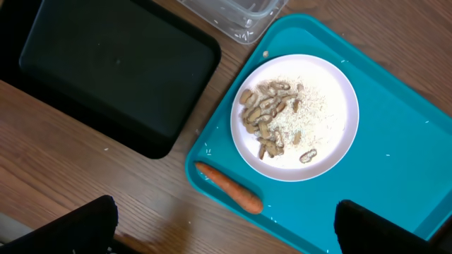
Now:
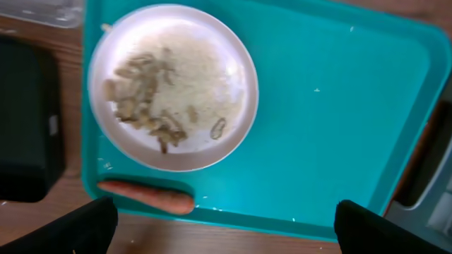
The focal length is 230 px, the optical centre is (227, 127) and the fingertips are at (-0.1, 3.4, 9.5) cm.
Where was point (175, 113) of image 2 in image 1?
[285, 132]
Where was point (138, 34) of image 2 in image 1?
[286, 68]
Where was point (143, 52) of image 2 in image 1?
[284, 81]
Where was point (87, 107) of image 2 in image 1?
[225, 103]
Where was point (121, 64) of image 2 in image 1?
[265, 83]
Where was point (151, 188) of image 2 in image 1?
[235, 182]
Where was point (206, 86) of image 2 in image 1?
[316, 121]
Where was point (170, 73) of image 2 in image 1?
[299, 103]
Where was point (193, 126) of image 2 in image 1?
[291, 146]
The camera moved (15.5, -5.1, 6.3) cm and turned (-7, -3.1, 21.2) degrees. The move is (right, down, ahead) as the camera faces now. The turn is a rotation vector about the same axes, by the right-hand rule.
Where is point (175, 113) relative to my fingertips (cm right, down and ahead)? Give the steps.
Match in image 1: (285, 132)
Lens distortion: small
Without the rotation = (285, 132) rotated by (7, 3.1, -21.2) degrees = (291, 80)
Shift in x = 291 − 175 = 116 px
Pixels from centre = 291 − 227 = 64 px
Depth = (focal length × move right − pixels from centre × move ahead) / shift = (230 × 15.5 − 64 × 6.3) / 116 = (3565 − 403.2) / 116 = 3161.8 / 116 = 27.3 cm
Right of the camera = (x − centre x) × depth / focal length = (175 − 227) × 27.3 / 230 = -6.2 cm
Down from the camera = (y − centre y) × depth / focal length = (113 − 127) × 27.3 / 230 = -1.7 cm
From the fingertips = (right, down, depth) − fingertips = (-6.2, -1.7, 27.3) − (-0.1, 3.4, 9.5) = (-6.1, -5.1, 17.8) cm
Is that point where the fingertips would close? no
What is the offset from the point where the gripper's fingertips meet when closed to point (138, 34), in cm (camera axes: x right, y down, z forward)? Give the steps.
Match in image 1: (286, 68)
Lens distortion: small
Without the rotation = (286, 68) rotated by (7, 3.1, -21.2) degrees = (270, 15)
Shift in x = 270 − 138 = 132 px
Pixels from centre = 270 − 227 = 43 px
Depth = (focal length × move right − pixels from centre × move ahead) / shift = (230 × 15.5 − 43 × 6.3) / 132 = (3565 − 270.9) / 132 = 3294.1 / 132 = 25.0 cm
Right of the camera = (x − centre x) × depth / focal length = (138 − 227) × 25.0 / 230 = -9.7 cm
Down from the camera = (y − centre y) × depth / focal length = (34 − 127) × 25.0 / 230 = -10.1 cm
From the fingertips = (right, down, depth) − fingertips = (-9.7, -10.1, 25.0) − (-0.1, 3.4, 9.5) = (-9.6, -13.5, 15.5) cm
Is that point where the fingertips would close? no
